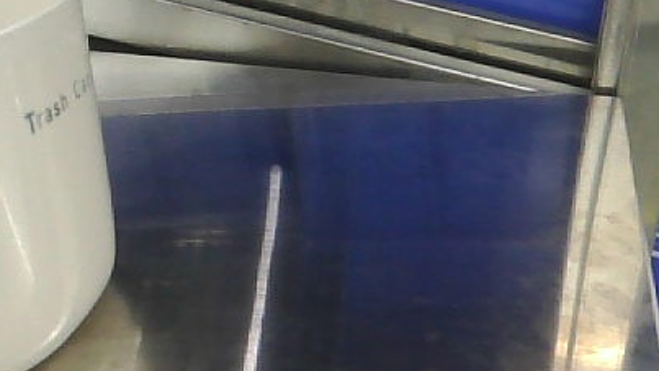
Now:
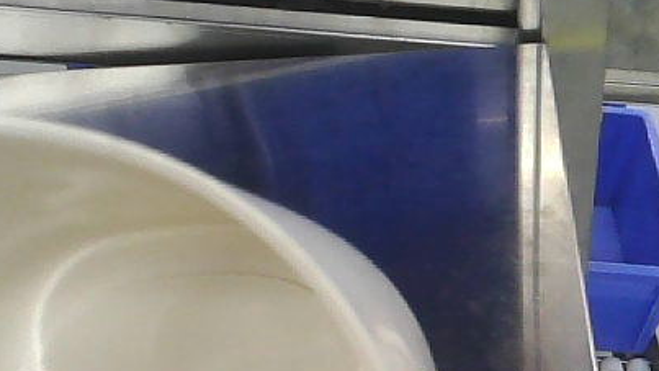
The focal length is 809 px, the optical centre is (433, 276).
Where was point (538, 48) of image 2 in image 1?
[613, 99]
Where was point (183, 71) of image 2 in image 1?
[249, 74]
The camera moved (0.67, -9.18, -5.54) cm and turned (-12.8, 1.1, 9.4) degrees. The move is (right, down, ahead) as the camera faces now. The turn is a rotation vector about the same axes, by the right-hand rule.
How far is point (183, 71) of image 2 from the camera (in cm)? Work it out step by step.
In image 1: (249, 74)
Lens distortion: small
Corrected for the turn = (249, 74) rotated by (12.8, -1.1, -9.4) degrees = (168, -95)
Parallax in y = -95 − 71 = -166 px
Pixels from centre = -95 − 276 = -371 px
Depth = (focal length × move down − pixels from centre × move ahead) / parallax = (809 × (-9.18) − (-371) × (-5.54)) / (-166) = (-7426.62 − 2055.34) / (-166) = -9481.96 / (-166) = 57.1 cm
